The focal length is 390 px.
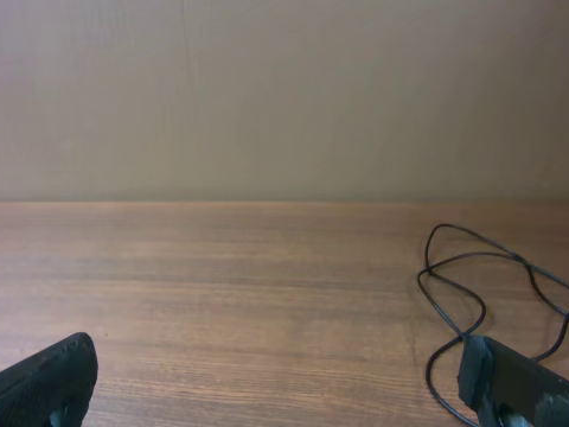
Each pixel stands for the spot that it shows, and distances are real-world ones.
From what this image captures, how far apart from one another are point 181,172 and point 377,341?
1.435 feet

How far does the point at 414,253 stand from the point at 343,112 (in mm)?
238

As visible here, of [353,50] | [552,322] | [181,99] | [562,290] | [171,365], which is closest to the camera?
[171,365]

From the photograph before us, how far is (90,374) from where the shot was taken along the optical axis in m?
0.09

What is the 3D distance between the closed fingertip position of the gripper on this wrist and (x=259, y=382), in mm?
243

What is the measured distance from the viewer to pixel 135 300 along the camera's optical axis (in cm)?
41.7

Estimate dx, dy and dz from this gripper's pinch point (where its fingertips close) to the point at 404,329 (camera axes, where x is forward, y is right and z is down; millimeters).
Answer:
(265, 113, 74)

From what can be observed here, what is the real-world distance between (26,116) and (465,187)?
2.383 ft

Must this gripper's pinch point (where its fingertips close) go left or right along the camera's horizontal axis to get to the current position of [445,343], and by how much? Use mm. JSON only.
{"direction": "right", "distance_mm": 143}

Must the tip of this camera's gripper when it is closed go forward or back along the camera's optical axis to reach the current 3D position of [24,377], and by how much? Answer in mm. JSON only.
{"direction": "back", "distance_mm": 26}

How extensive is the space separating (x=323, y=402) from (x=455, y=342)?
0.14 metres

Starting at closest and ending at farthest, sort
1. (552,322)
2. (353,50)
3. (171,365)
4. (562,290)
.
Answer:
(171,365) → (552,322) → (562,290) → (353,50)

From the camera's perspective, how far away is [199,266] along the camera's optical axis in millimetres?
474

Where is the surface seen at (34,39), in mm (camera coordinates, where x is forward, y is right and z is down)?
(575, -378, -263)

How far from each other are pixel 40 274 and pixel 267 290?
0.941ft

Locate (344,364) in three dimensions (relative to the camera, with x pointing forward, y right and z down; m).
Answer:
(0.326, 0.051, 0.128)

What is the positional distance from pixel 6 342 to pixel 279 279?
0.28m

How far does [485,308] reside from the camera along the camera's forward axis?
14.91 inches

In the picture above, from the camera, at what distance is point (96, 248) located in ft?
1.72

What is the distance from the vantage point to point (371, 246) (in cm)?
49.6

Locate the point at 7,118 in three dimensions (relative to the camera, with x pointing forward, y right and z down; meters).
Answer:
(0.636, -0.463, -0.160)

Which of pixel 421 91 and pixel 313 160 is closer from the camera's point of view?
pixel 421 91

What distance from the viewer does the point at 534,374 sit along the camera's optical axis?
2.85 inches

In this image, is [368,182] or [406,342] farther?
[368,182]

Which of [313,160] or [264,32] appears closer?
[264,32]

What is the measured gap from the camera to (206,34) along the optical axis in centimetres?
55.0

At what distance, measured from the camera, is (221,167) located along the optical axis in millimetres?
639
